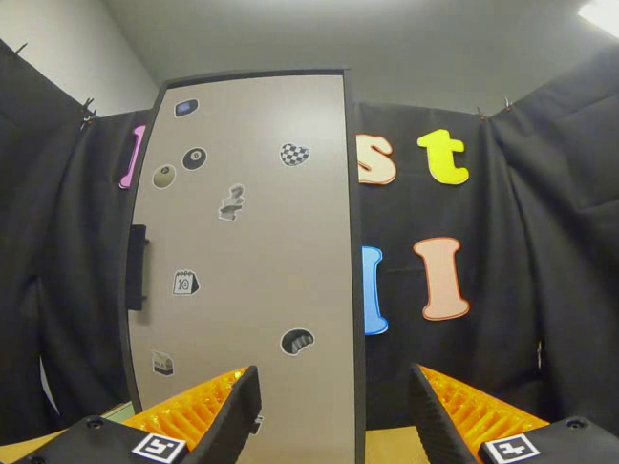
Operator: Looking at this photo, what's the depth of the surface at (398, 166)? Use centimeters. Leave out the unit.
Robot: 101.1
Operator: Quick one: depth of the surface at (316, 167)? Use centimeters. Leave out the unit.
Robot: 45.8
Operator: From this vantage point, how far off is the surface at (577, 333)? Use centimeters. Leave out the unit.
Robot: 56.2
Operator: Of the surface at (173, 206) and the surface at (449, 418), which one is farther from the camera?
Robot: surface at (173, 206)
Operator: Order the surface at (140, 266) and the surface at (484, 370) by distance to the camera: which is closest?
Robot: surface at (140, 266)
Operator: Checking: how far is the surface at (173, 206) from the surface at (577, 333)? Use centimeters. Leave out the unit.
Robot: 103.7
